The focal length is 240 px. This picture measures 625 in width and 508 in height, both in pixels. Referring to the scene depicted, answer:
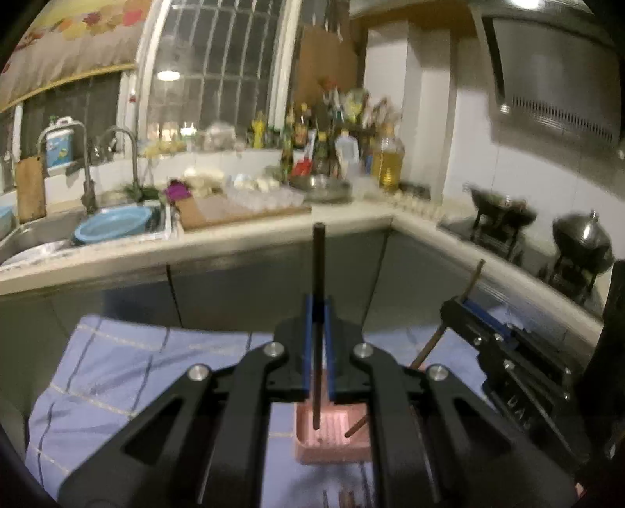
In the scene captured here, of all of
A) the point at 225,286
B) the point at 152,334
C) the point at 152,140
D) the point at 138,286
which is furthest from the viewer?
the point at 152,140

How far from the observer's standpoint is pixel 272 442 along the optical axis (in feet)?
0.77

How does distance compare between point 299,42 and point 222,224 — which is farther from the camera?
point 299,42

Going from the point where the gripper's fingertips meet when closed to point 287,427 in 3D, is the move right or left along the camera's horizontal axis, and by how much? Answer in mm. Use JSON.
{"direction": "left", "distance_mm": 39}

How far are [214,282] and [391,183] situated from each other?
2.841 feet

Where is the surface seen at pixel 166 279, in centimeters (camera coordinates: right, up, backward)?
(-35.1, -7.5, -48.5)

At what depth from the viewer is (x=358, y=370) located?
0.07 m

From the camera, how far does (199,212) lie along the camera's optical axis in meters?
0.61

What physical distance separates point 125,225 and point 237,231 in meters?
0.35

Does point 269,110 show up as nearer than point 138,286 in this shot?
No

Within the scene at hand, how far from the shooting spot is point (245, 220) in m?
0.62

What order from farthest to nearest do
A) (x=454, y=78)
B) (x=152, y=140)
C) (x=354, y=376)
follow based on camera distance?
(x=454, y=78) → (x=152, y=140) → (x=354, y=376)

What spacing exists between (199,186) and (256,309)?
0.50m

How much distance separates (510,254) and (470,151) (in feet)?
2.10

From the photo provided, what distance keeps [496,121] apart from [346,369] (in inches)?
51.56

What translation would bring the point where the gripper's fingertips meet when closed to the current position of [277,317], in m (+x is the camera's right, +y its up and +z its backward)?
(-0.120, -0.184, -0.590)

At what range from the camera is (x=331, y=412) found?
0.929 ft

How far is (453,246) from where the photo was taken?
0.67 meters

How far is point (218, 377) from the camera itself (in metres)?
0.07

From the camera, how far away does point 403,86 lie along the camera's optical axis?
3.130 feet

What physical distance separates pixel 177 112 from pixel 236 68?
394 mm

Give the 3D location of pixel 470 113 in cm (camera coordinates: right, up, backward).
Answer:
(79.1, 68.7, -90.7)

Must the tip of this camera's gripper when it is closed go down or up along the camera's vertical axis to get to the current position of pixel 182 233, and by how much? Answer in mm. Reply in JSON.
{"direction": "up", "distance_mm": 69}

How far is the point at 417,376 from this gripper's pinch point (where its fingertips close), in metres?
0.07

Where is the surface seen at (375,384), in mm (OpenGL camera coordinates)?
(18, -42, -63)

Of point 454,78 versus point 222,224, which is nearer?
point 222,224

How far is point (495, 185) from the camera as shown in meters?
0.91
